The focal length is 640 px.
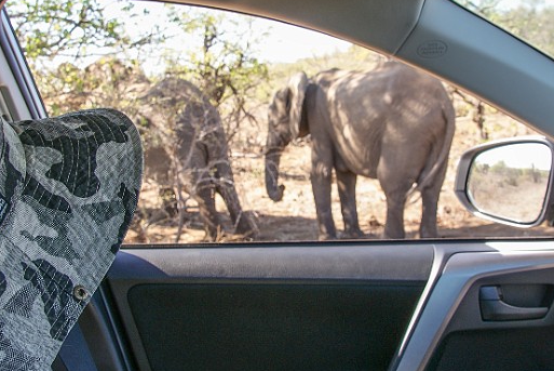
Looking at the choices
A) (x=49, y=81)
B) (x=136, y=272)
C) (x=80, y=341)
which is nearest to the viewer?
(x=80, y=341)

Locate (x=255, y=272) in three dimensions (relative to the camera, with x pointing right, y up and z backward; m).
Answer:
(-0.07, -0.28, -2.09)

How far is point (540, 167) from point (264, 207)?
4257 mm

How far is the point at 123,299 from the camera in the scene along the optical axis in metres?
2.06

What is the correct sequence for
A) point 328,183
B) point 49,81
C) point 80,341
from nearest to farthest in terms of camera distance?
point 80,341
point 49,81
point 328,183

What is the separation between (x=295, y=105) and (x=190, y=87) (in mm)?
1579

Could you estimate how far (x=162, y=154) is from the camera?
495 cm

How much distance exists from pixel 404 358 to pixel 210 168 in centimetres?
338

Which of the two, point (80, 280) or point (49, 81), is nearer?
point (80, 280)

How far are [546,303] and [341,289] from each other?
67 centimetres

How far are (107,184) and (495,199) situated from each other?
2.51 meters

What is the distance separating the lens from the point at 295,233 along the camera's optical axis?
21.3 feet

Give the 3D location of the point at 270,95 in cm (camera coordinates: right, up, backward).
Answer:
(-6, 87, -618)

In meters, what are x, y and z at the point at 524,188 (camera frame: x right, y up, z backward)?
(1.12, -0.01, -2.89)

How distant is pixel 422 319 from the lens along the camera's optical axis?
6.72ft

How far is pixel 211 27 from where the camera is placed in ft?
14.5

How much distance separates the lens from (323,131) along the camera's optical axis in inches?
251

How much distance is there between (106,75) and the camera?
4296 mm

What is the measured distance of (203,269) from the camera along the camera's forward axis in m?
2.07

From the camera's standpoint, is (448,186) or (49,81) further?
(448,186)

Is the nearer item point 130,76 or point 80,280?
point 80,280

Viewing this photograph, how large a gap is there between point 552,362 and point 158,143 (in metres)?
3.42

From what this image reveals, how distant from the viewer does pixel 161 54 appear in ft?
14.6
